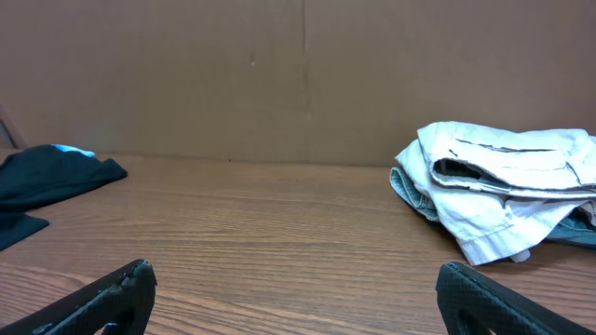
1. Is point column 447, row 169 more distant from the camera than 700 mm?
No.
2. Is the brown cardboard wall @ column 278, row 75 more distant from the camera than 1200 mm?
No.
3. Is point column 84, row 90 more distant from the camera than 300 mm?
Yes.
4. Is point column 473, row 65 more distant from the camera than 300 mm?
Yes.
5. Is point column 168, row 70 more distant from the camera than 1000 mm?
No.
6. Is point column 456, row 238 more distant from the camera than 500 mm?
No.
